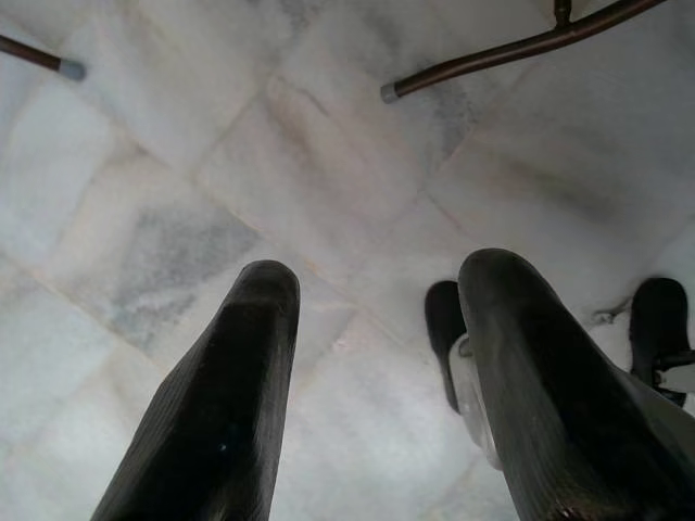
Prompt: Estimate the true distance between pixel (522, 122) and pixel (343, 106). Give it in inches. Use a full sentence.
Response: From pixel (522, 122) to pixel (343, 106) it is 10.2 inches.

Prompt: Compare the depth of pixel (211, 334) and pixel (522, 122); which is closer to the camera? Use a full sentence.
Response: Comparing pixel (211, 334) and pixel (522, 122), the smaller distance from the camera belongs to pixel (211, 334).

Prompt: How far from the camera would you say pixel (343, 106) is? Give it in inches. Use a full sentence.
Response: The camera is separated from pixel (343, 106) by 25.3 inches.

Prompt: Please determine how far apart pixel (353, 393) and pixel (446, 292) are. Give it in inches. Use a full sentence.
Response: The actual distance between pixel (353, 393) and pixel (446, 292) is close to 7.8 inches.

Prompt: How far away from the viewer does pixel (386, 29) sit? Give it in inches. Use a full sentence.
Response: Relative to the camera, pixel (386, 29) sits at a depth of 25.1 inches.

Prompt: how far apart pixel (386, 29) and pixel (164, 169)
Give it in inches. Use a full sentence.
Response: Pixel (386, 29) and pixel (164, 169) are 15.1 inches apart.

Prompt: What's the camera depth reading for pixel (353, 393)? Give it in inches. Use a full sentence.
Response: In this image, the depth of pixel (353, 393) is roughly 25.3 inches.

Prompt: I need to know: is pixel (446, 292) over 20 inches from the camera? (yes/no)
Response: yes

